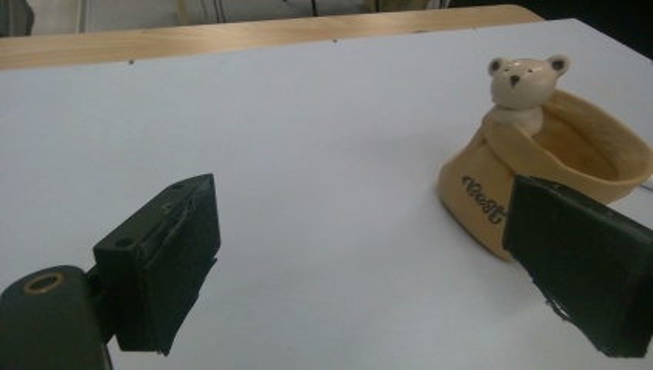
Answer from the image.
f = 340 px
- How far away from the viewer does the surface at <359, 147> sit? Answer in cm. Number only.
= 25.8
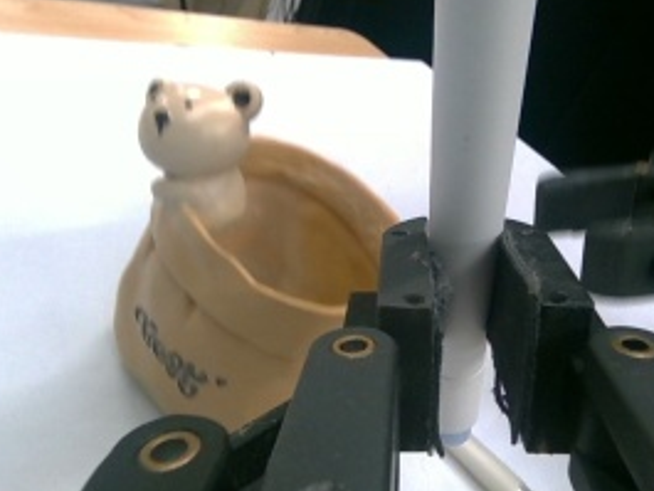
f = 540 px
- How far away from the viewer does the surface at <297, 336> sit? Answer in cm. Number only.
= 13.8
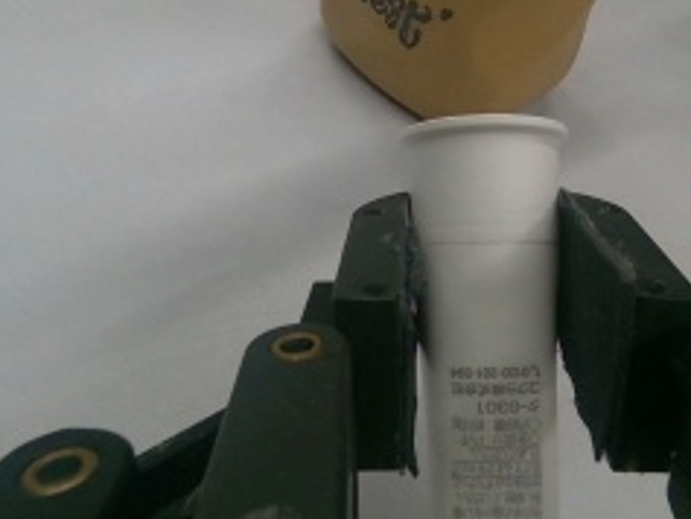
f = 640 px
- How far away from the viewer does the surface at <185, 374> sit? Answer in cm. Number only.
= 13.8
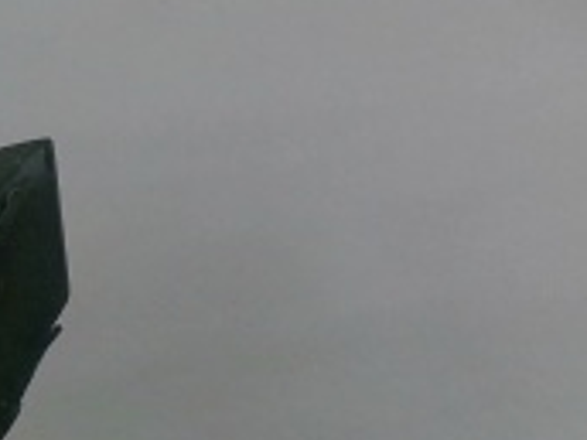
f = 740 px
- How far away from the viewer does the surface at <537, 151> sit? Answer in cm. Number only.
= 20.4
